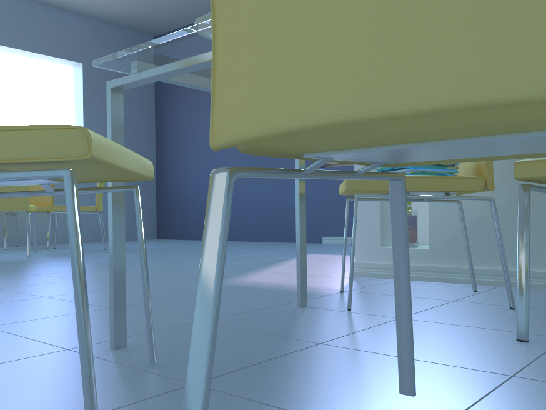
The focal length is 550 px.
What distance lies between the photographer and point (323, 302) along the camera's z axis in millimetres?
1703

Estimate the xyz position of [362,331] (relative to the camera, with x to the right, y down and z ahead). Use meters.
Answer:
(0.21, 0.29, 1.28)

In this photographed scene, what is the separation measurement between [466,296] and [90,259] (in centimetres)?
259

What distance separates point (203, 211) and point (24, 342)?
509 cm

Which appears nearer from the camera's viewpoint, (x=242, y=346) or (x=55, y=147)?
(x=55, y=147)

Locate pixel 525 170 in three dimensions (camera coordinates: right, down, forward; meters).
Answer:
(0.52, -0.07, 1.14)

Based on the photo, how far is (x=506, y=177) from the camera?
2.01 meters

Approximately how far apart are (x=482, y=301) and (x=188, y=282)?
3.81ft

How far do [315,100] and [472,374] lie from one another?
0.70 metres

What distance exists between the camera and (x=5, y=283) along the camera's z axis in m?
2.35

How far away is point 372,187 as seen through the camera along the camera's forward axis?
1.55 metres

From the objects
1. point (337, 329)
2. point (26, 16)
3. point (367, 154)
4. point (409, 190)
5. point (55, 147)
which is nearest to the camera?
point (367, 154)

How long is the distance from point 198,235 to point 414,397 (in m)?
5.63

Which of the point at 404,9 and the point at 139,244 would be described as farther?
the point at 139,244

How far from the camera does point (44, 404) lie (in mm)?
807

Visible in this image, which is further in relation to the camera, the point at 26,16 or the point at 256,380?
the point at 26,16

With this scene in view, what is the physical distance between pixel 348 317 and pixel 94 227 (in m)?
5.22

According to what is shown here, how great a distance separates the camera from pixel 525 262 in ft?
3.78

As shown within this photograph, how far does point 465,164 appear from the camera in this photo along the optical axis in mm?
1771

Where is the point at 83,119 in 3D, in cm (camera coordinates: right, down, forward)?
(-209, -94, 612)

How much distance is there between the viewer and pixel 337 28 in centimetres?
39

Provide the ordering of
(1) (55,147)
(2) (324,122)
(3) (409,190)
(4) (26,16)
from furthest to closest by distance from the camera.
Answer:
(4) (26,16)
(3) (409,190)
(1) (55,147)
(2) (324,122)

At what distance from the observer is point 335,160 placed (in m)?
0.65
